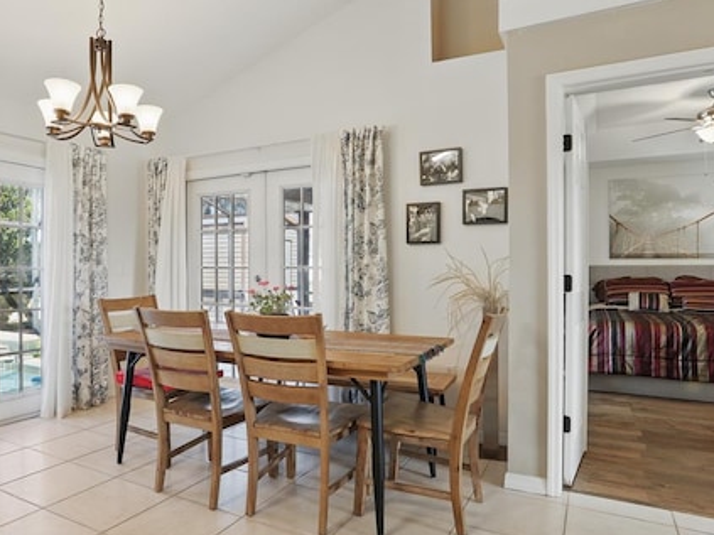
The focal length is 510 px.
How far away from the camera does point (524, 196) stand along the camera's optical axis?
2.76m

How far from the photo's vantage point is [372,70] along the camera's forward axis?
12.7 feet

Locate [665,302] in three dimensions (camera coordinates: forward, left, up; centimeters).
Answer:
(589, -332, -39)

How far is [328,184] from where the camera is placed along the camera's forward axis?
12.6 ft

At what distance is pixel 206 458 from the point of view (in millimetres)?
3025

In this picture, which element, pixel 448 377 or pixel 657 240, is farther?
pixel 657 240

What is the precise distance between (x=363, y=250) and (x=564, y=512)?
6.56ft

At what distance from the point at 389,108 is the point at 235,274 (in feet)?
6.30

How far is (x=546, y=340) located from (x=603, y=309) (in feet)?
11.4

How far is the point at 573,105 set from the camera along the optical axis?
2.83 m

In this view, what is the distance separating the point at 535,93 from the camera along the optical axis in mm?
2735

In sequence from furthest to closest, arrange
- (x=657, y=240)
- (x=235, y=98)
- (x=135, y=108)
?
(x=657, y=240) > (x=235, y=98) > (x=135, y=108)

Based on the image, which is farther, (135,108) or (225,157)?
(225,157)

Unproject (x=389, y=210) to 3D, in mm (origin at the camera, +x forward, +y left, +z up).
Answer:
(3776, -219, 416)

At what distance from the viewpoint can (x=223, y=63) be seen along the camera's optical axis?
4.18 metres

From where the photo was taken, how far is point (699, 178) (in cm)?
637

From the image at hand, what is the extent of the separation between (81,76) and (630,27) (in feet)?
11.5

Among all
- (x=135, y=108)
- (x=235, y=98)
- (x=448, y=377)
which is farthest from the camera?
(x=235, y=98)

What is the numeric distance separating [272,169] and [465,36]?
5.86 ft

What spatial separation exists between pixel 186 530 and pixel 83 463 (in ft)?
3.71

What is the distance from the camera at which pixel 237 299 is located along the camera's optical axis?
448cm

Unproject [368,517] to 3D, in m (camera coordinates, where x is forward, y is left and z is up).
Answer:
(2.35, -0.05, -1.15)

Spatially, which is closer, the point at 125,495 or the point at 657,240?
the point at 125,495
